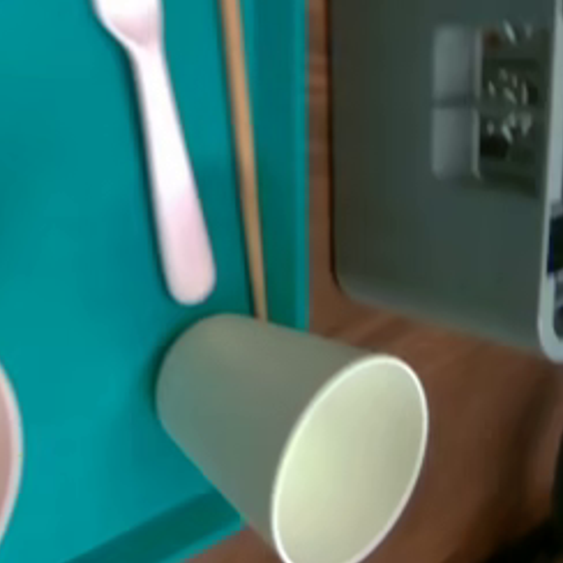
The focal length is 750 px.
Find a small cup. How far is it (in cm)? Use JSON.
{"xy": [291, 411], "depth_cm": 23.8}
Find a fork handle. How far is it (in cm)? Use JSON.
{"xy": [185, 243], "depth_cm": 29.2}
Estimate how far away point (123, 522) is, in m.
0.308
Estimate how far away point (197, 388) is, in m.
0.280
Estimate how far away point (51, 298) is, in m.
0.271
